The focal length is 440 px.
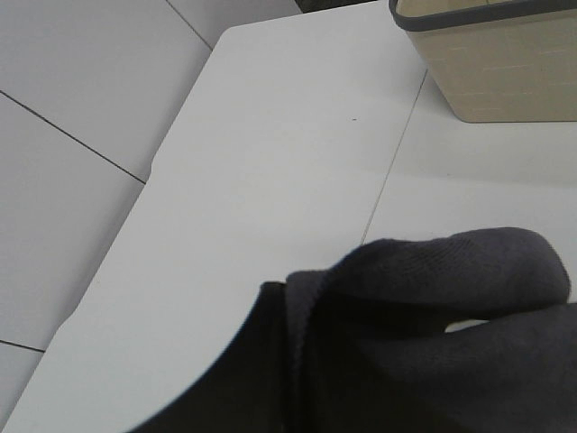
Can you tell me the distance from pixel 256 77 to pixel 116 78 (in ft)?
1.00

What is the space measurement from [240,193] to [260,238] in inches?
4.53

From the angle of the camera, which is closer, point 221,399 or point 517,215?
point 221,399

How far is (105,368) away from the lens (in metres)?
0.79

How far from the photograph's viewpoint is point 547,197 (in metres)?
0.52

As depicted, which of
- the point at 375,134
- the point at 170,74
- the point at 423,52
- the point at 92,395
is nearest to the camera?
the point at 423,52

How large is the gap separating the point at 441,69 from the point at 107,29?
72.2 cm

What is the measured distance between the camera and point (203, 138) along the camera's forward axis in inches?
37.50

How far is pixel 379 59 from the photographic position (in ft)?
2.52

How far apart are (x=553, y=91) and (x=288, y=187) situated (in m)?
0.40

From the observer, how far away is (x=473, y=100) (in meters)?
0.57

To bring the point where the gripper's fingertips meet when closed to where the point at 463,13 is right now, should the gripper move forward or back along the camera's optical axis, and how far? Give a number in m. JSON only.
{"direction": "forward", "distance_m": 0.320}

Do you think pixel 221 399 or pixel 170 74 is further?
pixel 170 74

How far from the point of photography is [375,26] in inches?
32.15

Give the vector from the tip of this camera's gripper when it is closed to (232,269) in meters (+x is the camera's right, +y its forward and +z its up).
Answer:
(-0.090, 0.611, -0.087)

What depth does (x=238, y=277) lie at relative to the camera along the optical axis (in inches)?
28.20

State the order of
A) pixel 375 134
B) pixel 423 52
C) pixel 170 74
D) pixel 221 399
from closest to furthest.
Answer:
1. pixel 221 399
2. pixel 423 52
3. pixel 375 134
4. pixel 170 74

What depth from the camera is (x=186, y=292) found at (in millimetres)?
765

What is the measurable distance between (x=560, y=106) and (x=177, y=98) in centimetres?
82.9

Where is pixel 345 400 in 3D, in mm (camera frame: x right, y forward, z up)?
(9, 67, -30)

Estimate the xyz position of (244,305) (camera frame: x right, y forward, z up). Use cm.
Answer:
(-6.5, 68.3, -16.6)

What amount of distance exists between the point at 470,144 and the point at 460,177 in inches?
1.98

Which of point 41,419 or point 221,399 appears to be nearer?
point 221,399

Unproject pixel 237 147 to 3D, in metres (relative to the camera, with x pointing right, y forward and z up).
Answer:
(-0.097, 0.875, 0.097)

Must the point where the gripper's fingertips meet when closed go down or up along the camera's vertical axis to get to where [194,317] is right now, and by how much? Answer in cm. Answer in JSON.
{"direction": "down", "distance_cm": 16.5}

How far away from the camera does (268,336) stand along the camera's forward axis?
88 mm

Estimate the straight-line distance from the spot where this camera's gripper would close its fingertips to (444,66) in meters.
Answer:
0.48
